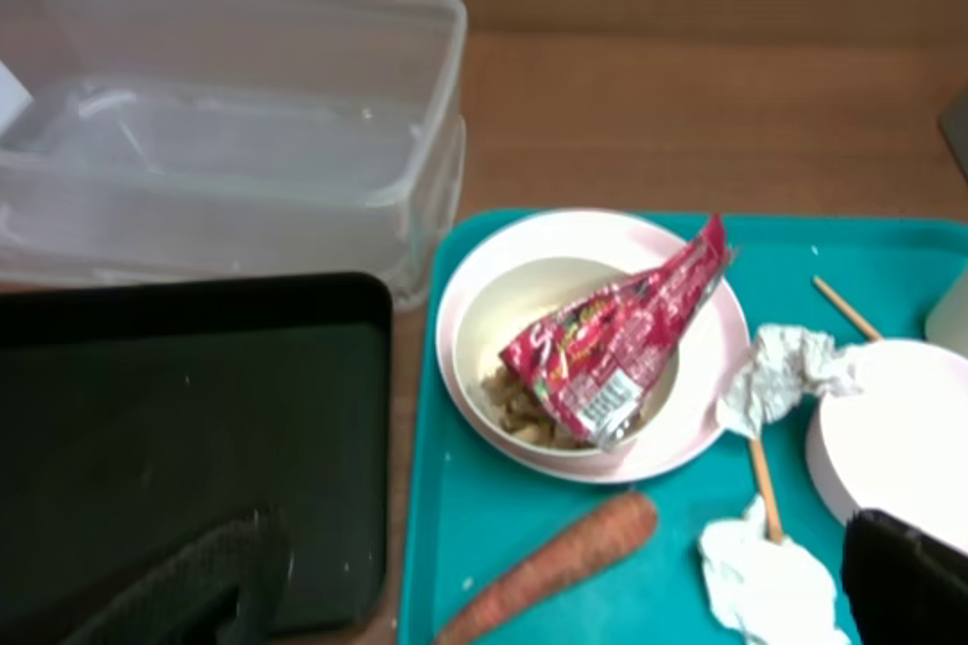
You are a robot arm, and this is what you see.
the teal tray located at <492, 507> L/R: Left.
fingertips to the teal tray located at <492, 507> along approach axis: 16.2 cm.
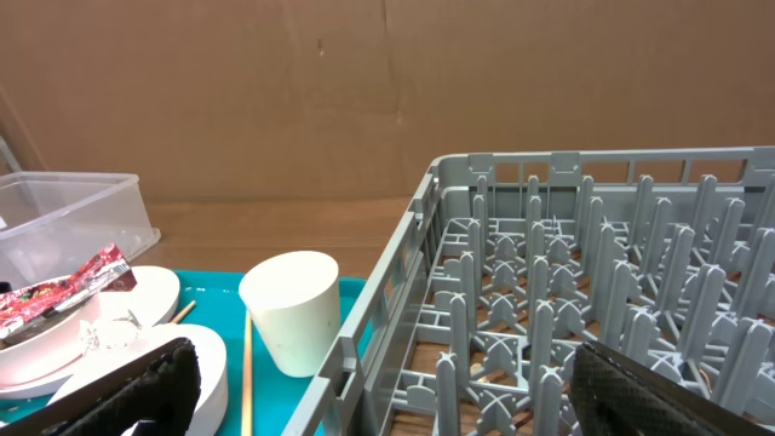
the teal tray located at <208, 286> L/R: Left.
fingertips to the teal tray located at <208, 286> along approach axis: 31.9 cm.
